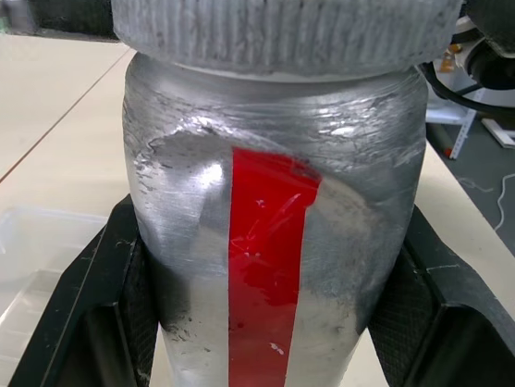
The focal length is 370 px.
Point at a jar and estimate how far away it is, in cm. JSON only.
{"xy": [270, 249], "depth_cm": 5.6}
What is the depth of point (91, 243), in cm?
6.8
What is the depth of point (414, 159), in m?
0.059
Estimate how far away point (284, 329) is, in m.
0.064
